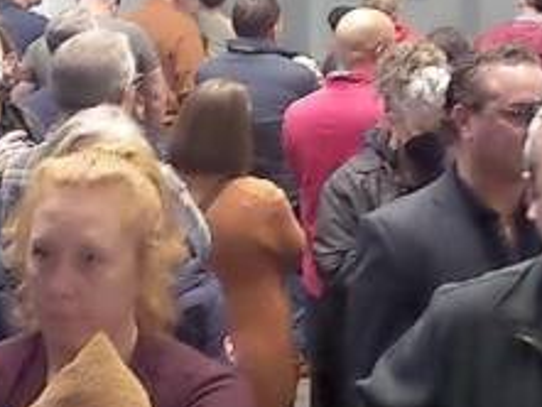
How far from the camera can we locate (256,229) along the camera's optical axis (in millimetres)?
5171

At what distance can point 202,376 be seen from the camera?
105 inches

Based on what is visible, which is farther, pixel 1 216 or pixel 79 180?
pixel 1 216

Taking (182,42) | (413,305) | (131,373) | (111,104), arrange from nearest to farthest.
(131,373) < (413,305) < (111,104) < (182,42)

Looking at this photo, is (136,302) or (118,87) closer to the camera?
(136,302)

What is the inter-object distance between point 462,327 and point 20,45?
5438 mm

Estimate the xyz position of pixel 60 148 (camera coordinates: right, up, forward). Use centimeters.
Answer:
(-39, 10, 385)

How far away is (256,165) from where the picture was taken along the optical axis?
7.21m

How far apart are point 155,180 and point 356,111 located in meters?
3.37

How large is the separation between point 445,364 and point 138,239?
444mm

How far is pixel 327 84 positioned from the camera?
650cm

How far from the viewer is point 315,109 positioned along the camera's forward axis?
631 cm

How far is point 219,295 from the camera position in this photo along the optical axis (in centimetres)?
394

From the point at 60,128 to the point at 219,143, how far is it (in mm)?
754

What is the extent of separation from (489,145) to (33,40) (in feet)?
15.1

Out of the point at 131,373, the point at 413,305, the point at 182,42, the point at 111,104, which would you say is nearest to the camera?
the point at 131,373

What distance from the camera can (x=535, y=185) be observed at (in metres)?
2.73

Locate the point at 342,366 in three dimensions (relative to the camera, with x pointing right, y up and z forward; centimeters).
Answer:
(15, -35, 445)

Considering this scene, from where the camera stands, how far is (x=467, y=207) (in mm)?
3650

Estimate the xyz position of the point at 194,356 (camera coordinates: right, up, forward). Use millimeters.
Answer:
(-100, -202, 2714)

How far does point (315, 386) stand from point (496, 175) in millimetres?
1210

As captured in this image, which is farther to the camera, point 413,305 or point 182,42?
point 182,42

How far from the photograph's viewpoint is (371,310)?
3.67 m
